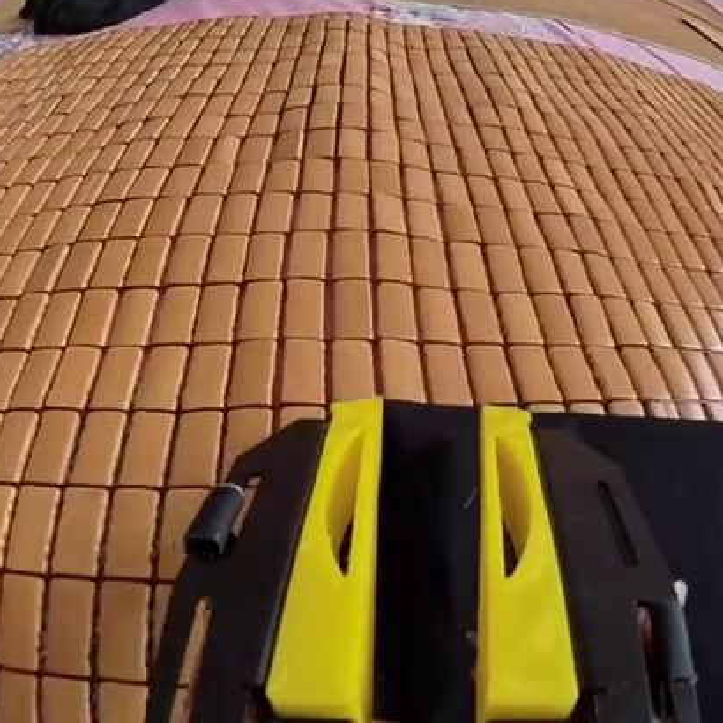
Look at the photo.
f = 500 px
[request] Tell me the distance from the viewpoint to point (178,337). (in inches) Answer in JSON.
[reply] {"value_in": 11.5}
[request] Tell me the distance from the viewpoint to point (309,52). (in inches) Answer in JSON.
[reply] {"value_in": 21.0}
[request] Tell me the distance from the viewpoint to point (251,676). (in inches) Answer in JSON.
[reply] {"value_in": 2.4}
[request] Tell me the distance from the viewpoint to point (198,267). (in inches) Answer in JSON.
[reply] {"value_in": 12.8}
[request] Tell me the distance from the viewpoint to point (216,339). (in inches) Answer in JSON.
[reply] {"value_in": 11.5}
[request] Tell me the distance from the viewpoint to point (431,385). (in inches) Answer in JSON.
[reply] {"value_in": 11.0}
